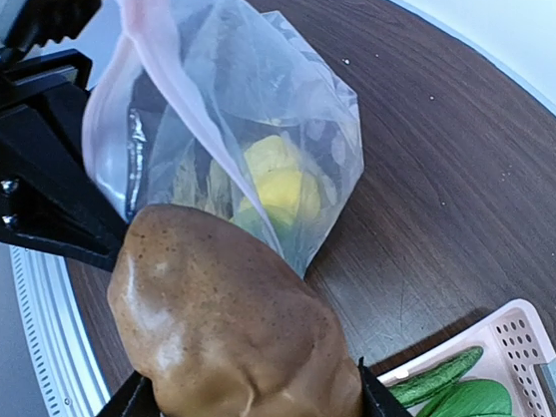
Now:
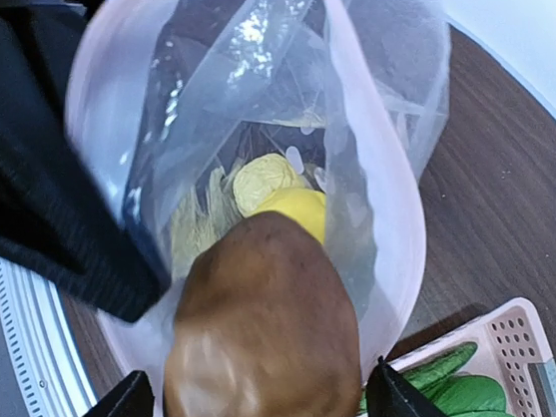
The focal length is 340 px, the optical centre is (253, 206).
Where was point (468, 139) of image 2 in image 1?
[466, 145]
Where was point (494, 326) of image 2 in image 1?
[499, 329]
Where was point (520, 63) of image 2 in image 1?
[515, 62]
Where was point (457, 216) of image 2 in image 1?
[458, 223]
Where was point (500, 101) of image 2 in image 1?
[497, 103]
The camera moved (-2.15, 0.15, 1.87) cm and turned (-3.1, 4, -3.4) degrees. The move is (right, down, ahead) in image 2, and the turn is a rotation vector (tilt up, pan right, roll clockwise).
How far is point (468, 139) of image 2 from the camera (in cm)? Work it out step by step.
Match in image 1: (466, 145)
Lens distortion: too large to triangulate
Estimated depth ≈ 35.1 cm
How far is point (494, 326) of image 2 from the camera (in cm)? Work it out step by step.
Match in image 1: (499, 329)
Lens distortion: too large to triangulate
Estimated depth ≈ 25.4 cm
